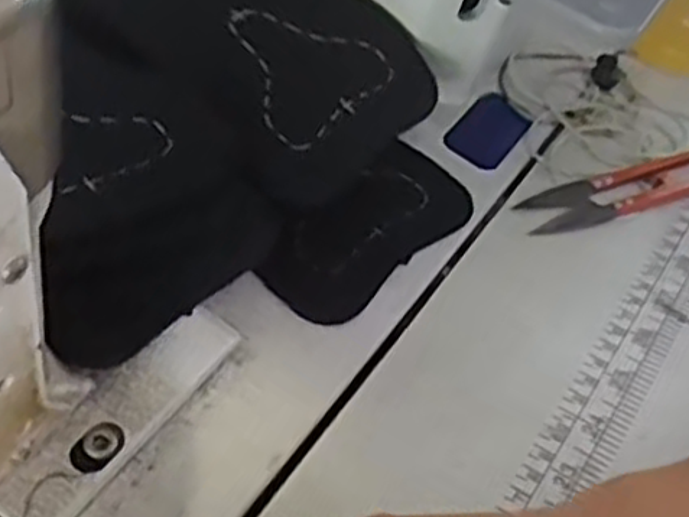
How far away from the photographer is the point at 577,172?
442 mm

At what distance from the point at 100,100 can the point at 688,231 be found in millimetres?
260

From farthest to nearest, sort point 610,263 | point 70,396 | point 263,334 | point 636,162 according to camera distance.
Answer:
point 636,162 > point 610,263 > point 263,334 > point 70,396

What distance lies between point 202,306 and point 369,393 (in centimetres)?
6.8

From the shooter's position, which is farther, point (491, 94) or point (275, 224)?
point (491, 94)

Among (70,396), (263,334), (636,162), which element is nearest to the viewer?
(70,396)

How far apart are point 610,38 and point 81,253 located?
0.704 feet

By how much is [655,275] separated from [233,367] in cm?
18.7

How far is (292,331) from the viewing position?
0.35 m

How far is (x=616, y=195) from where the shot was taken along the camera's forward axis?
0.43 m

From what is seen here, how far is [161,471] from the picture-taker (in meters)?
0.30

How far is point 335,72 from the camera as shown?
37.8 centimetres

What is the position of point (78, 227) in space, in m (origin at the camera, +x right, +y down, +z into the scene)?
(-0.085, -0.010, 0.306)

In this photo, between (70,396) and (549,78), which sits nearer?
(70,396)

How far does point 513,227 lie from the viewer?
1.341 feet

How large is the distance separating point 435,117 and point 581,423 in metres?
0.17

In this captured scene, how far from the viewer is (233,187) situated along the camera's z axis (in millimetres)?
330

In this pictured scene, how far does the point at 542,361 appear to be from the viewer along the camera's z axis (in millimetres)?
361

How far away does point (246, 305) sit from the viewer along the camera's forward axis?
351 mm

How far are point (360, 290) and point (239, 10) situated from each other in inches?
4.84

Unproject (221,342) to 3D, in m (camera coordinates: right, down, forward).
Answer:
(-0.043, 0.030, 0.336)

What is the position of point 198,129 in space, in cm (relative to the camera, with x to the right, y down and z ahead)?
(-5.1, -4.5, 33.4)

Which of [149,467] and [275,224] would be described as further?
[275,224]
